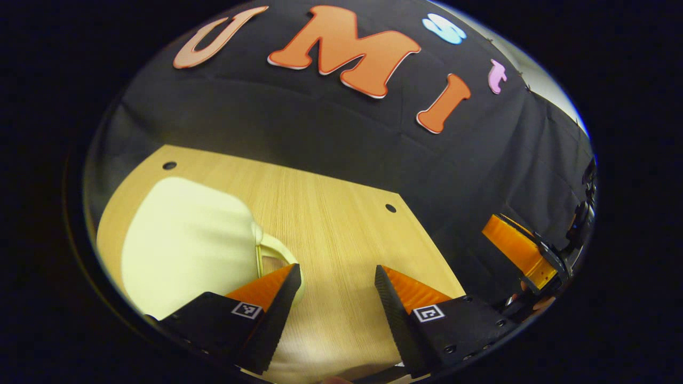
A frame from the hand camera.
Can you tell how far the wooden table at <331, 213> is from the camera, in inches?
20.3 in

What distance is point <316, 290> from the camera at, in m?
0.290 m

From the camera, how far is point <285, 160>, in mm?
576 mm

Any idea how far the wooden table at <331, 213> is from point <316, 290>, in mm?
275 mm

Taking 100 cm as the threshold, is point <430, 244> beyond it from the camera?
No

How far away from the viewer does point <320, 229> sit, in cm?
44.7 cm

